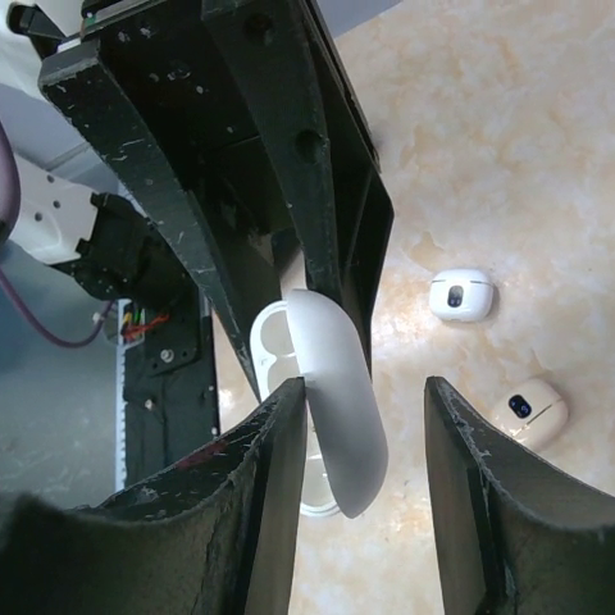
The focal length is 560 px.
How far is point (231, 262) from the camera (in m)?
0.183
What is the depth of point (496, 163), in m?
0.513
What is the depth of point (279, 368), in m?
0.166
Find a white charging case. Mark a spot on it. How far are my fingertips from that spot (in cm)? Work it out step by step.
Where the fingertips would meet: pixel (367, 388), depth ≈ 14.9 cm
White charging case: pixel (304, 338), depth ≈ 15.0 cm
Forward = object depth − fingertip depth = 15.0 − 14.9 = 0.1 cm
Right of the fingertips ≈ -1.7 cm
Down from the fingertips ≈ -1.3 cm
Total distance = √(forward² + right² + down²) = √(0.1² + (-1.7)² + (-1.3)²) = 2.1 cm
